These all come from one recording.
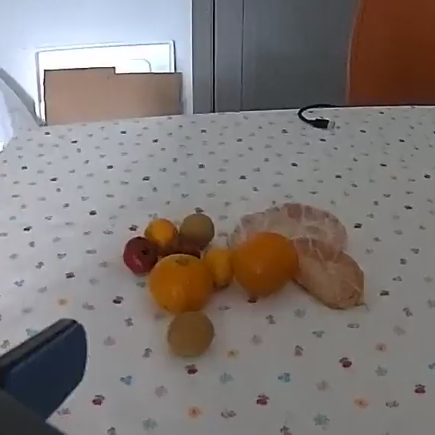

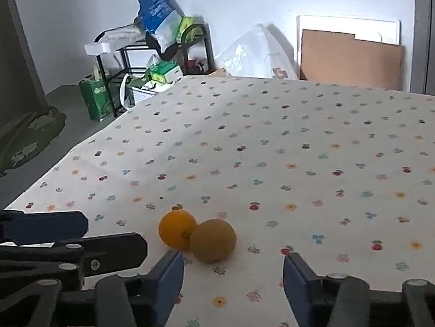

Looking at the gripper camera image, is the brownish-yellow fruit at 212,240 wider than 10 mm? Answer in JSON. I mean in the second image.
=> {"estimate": true}
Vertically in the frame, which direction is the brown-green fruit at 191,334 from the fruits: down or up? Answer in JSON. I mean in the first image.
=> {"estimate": "down"}
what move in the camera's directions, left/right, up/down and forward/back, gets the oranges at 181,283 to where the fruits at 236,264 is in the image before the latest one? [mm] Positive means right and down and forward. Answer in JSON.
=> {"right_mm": 32, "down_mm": -9, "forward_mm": 21}
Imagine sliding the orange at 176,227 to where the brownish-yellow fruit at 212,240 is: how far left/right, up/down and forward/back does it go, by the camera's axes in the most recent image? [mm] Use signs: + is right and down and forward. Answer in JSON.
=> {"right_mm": 23, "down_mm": 6, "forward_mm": -11}
